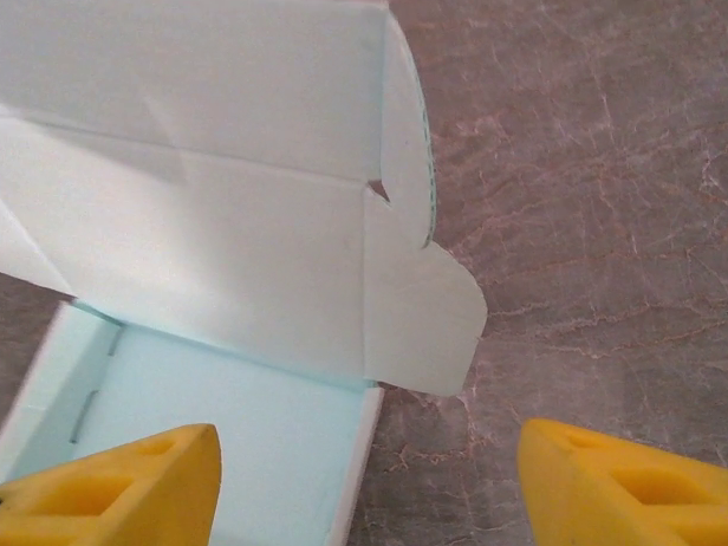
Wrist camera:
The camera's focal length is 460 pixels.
For this image, is the camera closer to the spot at pixel column 488, row 344 or not, when compared with the spot at pixel column 563, row 73? Write 1 for yes and 0 for no.
1

So how far away from us is the spot at pixel column 124, row 314 in this picture, in cm? No need to be exact.
22

At what distance from the camera does the spot at pixel column 196, row 443 appear, in cm? No need to be exact.
8

How far into the scene is the spot at pixel column 559, row 182, counting from the camera, in cm? No need to be exact.
25

For this image, determine the depth of the spot at pixel column 475, row 514. Report lengths in cm. No need to be exact.
20

I'd like the distance from the camera to the spot at pixel column 260, row 418. Report lengths in cm. No need to be exact.
23

How long would a straight line from the spot at pixel column 563, row 73 to the spot at pixel column 488, row 344 be, in cm? No need to be exact.
17

